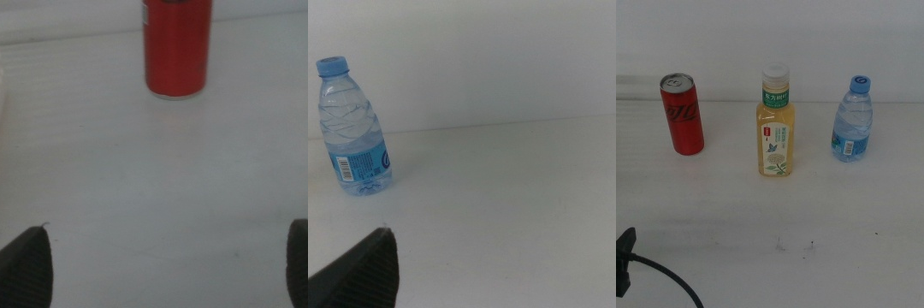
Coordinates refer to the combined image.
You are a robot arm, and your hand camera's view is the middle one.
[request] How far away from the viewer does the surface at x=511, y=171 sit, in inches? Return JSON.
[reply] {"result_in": 19.6}
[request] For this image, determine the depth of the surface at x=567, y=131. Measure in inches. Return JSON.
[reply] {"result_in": 22.9}
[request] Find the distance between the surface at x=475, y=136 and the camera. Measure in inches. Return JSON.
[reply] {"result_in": 24.0}
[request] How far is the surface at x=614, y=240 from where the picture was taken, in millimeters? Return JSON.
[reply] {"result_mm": 357}
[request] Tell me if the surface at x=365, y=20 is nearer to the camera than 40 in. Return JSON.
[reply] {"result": true}
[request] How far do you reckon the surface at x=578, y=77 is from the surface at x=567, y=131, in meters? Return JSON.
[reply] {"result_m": 0.089}
